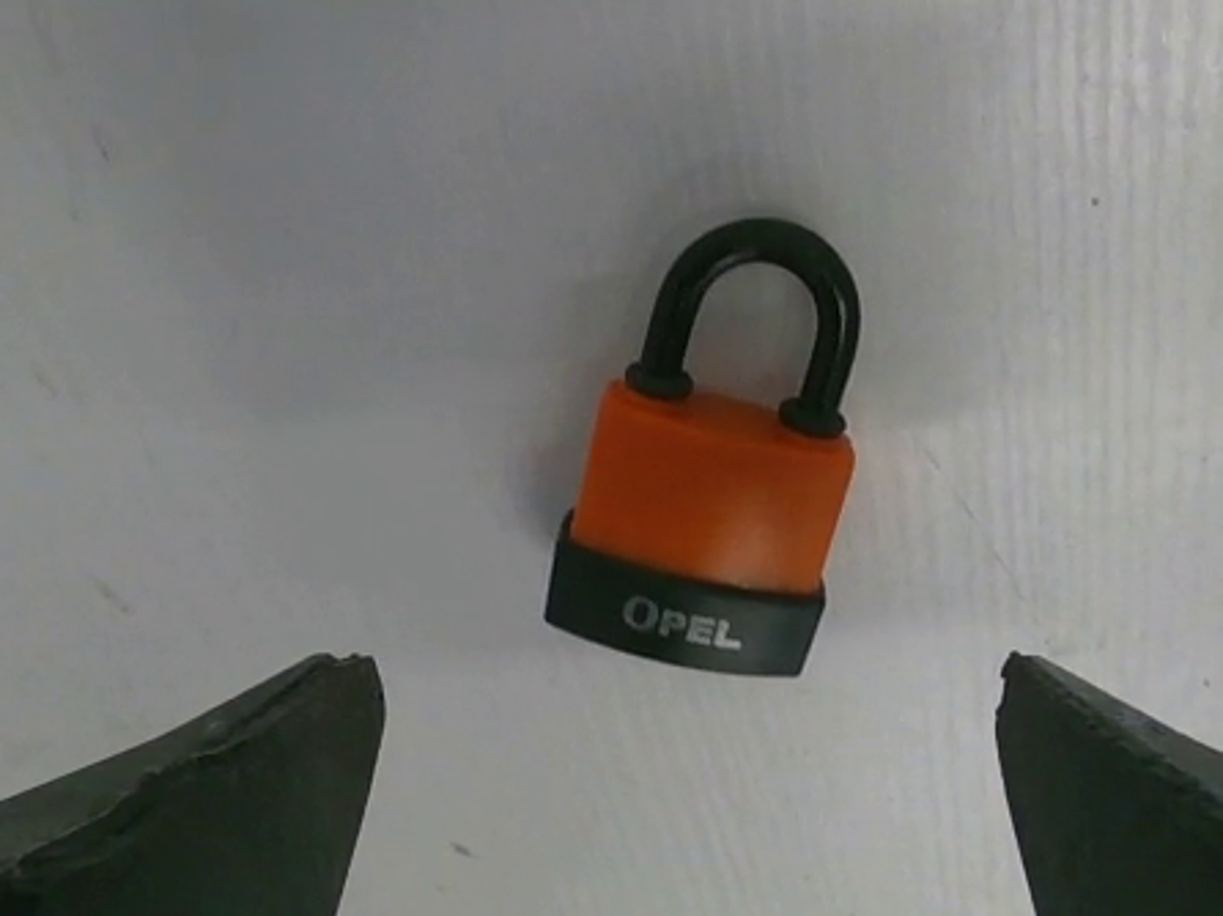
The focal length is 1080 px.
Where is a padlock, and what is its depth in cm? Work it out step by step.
Position in the image: (695, 541)
Endpoints: (671, 663), (769, 221)
Span in the image = sqrt((769 - 671)**2 + (663 - 221)**2) = 453 px
Actual span ~ 7.1 cm
Depth = focal length * actual span / span in the image = 1080 * 7.1 / 453 = 16.9 cm
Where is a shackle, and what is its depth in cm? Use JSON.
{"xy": [780, 245], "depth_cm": 15.8}
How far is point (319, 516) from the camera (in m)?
0.20
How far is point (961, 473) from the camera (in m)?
0.18
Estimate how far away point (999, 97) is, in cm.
15.4
